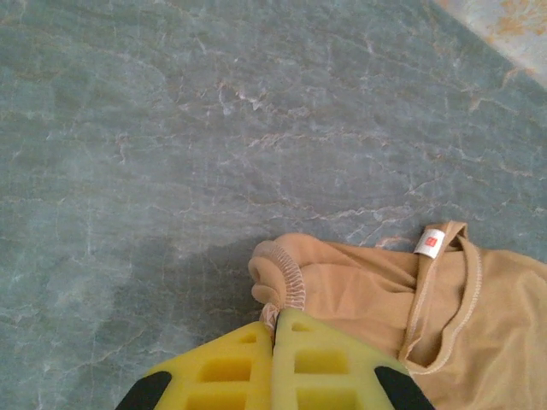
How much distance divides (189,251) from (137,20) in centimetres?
18.0

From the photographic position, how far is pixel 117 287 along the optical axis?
22.6cm

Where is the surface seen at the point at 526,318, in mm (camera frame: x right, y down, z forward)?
(224, 98, 291)

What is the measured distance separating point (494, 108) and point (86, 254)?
1.394 ft

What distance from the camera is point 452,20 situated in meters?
0.367

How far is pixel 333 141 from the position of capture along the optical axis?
296 mm

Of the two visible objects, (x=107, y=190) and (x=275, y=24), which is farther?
(x=275, y=24)

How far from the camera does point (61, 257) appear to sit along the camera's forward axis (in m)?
0.217

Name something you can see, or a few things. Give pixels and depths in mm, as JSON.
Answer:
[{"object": "small white label", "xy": [430, 242], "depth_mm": 290}]

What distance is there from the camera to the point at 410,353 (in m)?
0.275

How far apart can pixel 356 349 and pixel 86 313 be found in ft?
0.670

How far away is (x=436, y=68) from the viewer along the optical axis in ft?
1.145

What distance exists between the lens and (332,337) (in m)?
0.077

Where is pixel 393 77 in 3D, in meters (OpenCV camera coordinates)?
(0.122, -0.126, 0.328)

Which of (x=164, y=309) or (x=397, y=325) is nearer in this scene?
(x=164, y=309)

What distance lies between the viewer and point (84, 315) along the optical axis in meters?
0.217

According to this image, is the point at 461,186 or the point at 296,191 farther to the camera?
the point at 461,186

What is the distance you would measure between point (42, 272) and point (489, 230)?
395 millimetres
